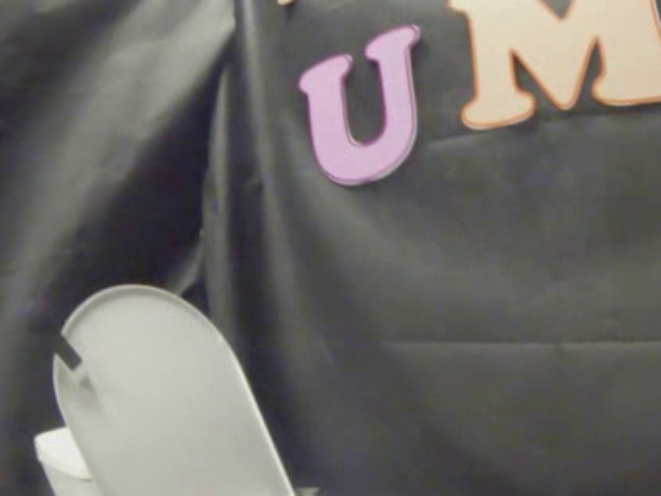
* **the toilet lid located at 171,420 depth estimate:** 743 millimeters
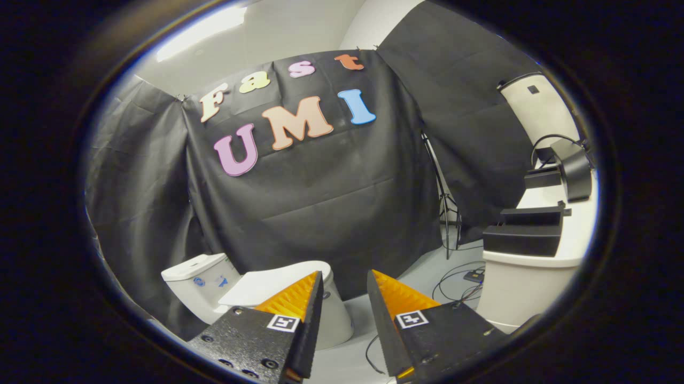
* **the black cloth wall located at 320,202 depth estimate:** 883 millimeters
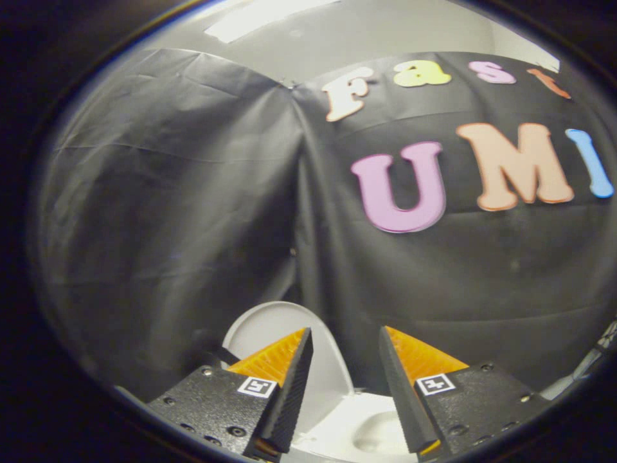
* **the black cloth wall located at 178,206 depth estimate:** 507 millimeters
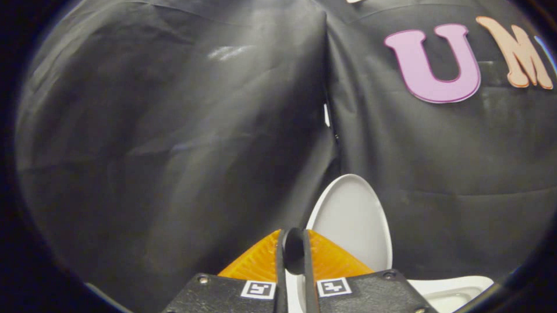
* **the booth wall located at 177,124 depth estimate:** 293 millimeters
